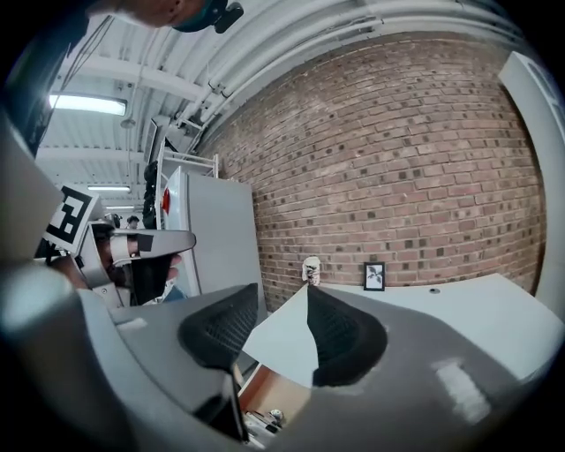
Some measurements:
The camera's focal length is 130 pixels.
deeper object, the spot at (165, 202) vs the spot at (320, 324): The spot at (165, 202).
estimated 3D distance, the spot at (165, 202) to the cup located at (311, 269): 93.7cm.
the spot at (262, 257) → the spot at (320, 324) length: 101.1cm.
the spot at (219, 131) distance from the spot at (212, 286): 168.9cm.
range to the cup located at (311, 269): 69.4cm.
